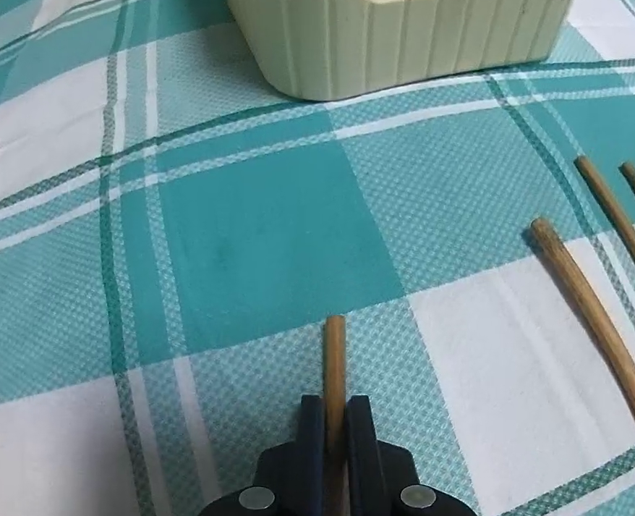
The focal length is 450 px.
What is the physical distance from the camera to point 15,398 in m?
0.129

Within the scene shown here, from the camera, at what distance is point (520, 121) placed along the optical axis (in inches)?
6.90

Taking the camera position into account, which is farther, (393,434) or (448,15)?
(448,15)

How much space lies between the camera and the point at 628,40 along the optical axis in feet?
0.701

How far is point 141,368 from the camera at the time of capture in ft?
0.437

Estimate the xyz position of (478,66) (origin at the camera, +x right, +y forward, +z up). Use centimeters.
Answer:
(7.4, 18.7, 9.2)

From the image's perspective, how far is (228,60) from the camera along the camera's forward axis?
201 millimetres

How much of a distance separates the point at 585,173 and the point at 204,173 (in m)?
0.155

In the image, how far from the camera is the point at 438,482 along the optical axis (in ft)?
0.371

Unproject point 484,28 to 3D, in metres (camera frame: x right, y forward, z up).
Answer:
(0.071, 0.167, 0.102)

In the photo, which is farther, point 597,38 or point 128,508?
point 597,38

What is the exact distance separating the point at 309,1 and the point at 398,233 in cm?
8.8

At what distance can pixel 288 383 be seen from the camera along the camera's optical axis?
13.0 cm

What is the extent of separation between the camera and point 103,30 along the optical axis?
0.229 metres

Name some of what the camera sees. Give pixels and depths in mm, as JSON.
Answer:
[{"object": "wooden chopstick", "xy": [334, 352], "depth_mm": 132}]

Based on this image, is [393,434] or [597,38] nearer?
[393,434]

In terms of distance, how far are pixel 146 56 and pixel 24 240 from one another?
114 mm

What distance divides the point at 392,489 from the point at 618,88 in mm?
230
